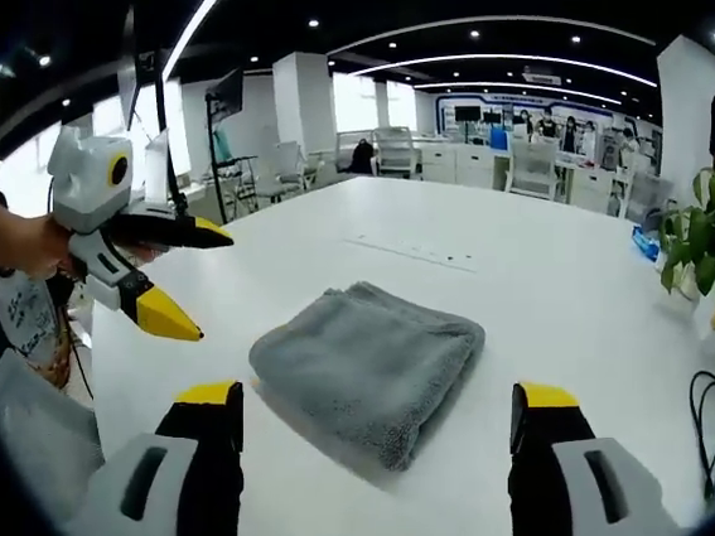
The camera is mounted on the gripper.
Judging by eye, the spot at pixel (x=556, y=242) is 46.5 centimetres from the camera.
Of the spot at pixel (x=558, y=367) and the spot at pixel (x=592, y=208), the camera is farther from the spot at pixel (x=592, y=208).
From where the picture was taken, the spot at pixel (x=314, y=440) is about 19.5 centimetres away.
